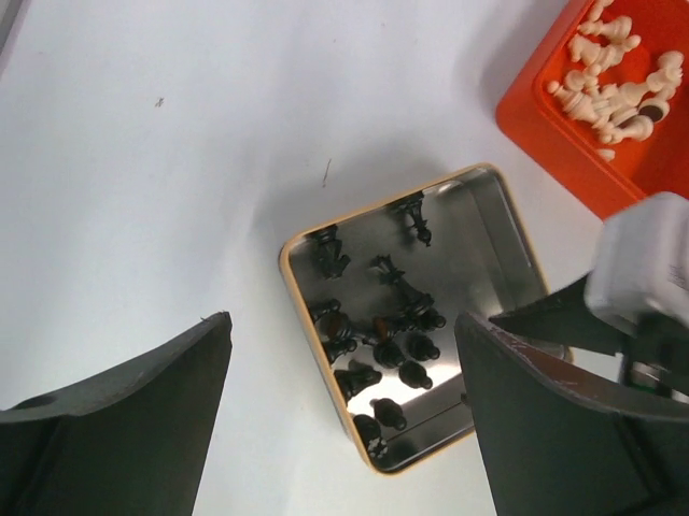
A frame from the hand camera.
How big is the gap between the gripper tips and the black pawn located at 389,413 in inches? Just the number.
Answer:
8.2
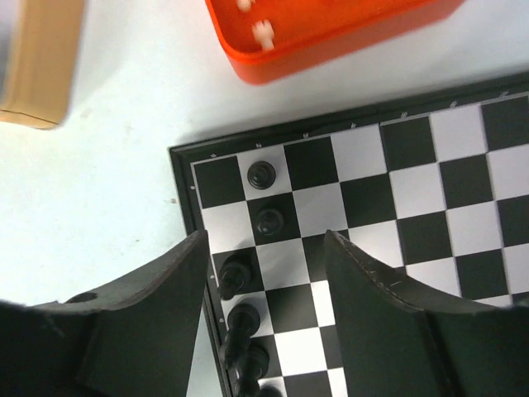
How big is the gap between the gripper tips and the board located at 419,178 in inches? Just the number.
Answer:
5.7
